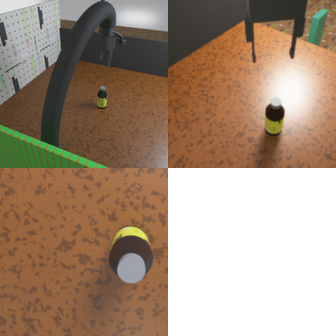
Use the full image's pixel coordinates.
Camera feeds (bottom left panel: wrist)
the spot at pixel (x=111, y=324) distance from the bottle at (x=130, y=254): 8.3 inches.
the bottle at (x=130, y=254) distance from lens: 9.9 inches.
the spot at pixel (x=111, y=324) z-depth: 16.6 inches.
